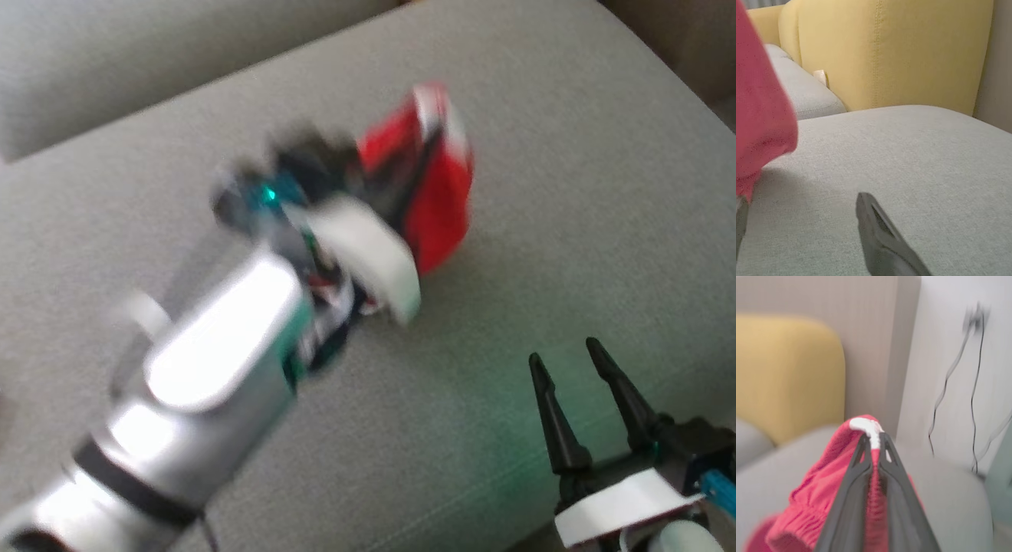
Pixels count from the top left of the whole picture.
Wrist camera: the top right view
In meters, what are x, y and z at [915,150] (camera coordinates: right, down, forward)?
(0.053, 0.018, 0.386)

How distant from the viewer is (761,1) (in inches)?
135.30

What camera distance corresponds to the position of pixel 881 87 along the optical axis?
71.6 centimetres

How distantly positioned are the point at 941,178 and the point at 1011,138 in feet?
0.607

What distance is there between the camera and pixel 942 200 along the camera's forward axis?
0.290 meters

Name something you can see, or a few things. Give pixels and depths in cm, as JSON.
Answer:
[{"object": "grey sofa cushion", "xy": [938, 181], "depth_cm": 32.1}, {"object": "yellow backrest", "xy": [895, 34], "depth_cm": 66.9}, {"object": "sofa seat", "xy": [965, 192], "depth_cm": 30.6}]

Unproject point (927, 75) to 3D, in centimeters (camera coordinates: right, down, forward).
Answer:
(12.1, -14.6, 73.2)

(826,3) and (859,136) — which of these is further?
(826,3)

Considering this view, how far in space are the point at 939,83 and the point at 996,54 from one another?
0.482ft

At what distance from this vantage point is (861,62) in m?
0.724

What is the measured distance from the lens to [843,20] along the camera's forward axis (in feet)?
2.637

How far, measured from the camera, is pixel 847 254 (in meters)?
0.216

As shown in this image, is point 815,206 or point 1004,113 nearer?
point 815,206

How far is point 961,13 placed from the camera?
2.321 ft

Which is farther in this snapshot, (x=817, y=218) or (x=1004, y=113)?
(x=1004, y=113)

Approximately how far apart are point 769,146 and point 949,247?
7.33 inches

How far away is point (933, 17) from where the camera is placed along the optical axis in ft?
2.243

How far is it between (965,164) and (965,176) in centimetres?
3.0
